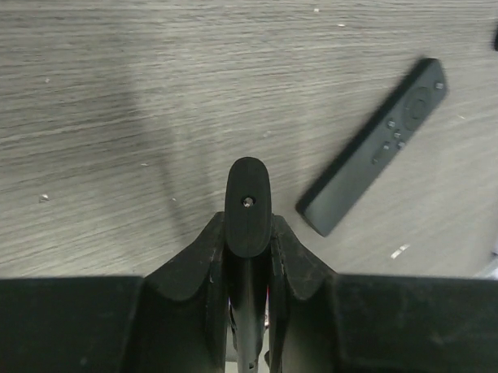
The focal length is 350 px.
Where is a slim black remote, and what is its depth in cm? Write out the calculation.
Pixel: (333, 194)
Edges: (308, 223), (442, 69)
Apparent span = sqrt((442 - 308)**2 + (223 - 69)**2) = 204 px
Actual span ~ 15.1 cm
Distance from the camera = focal length * actual span / apparent span = 350 * 15.1 / 204 = 25.9 cm
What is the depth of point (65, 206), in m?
0.16
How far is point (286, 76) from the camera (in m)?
0.20
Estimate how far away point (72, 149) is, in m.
0.15
